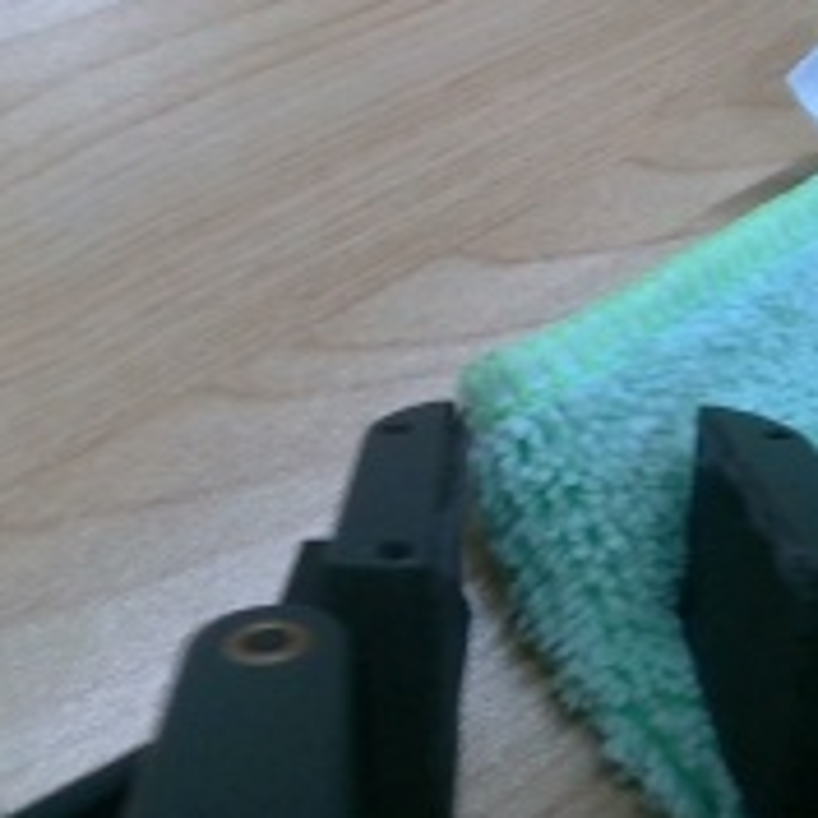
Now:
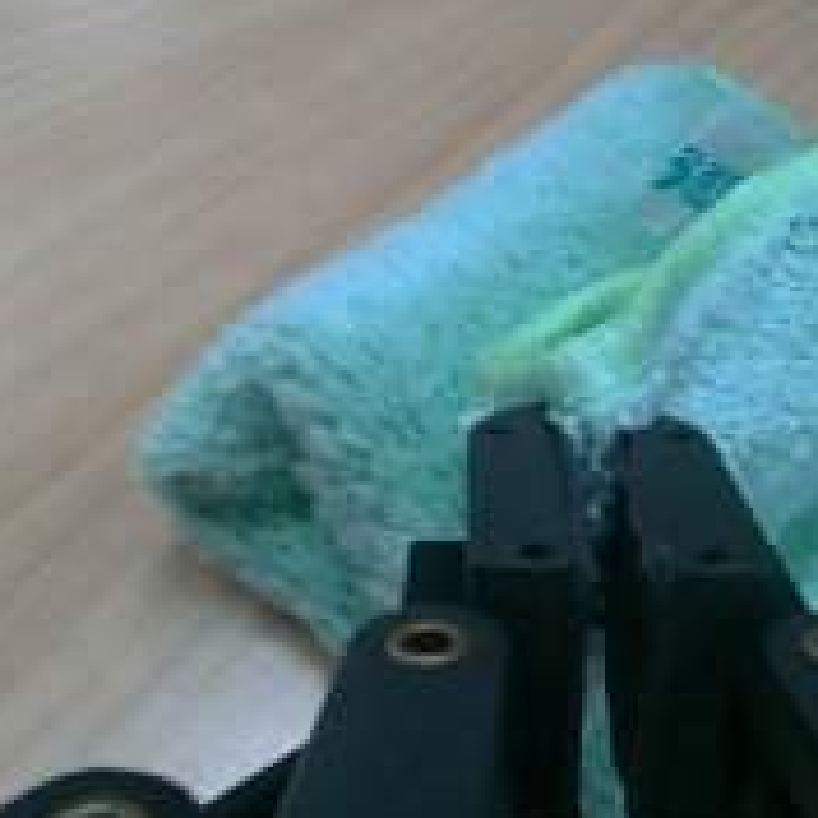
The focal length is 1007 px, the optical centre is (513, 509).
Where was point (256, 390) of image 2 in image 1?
moved
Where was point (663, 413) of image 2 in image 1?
moved
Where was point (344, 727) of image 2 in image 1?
on the gripper
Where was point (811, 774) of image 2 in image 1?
on the gripper
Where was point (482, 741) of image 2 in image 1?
on the gripper
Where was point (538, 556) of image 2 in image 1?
on the gripper
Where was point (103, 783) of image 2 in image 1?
on the gripper
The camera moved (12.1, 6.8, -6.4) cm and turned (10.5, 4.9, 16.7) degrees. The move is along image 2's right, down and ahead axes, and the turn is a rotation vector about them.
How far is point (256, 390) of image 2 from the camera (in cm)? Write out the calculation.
Same point in image 1: it moved, so can't triangulate
Depth: about 13.2 cm
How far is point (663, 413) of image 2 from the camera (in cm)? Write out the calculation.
Same point in image 1: it moved, so can't triangulate
Depth: about 10.7 cm
